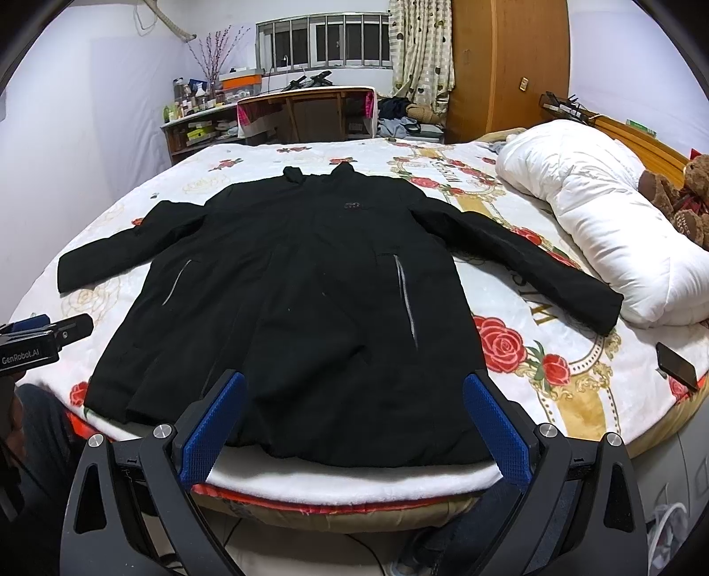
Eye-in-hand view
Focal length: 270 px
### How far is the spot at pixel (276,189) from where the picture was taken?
It's 597 mm away.

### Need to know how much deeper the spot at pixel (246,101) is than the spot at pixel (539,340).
819 mm, approximately.

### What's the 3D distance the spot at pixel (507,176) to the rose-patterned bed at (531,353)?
About 746 mm.

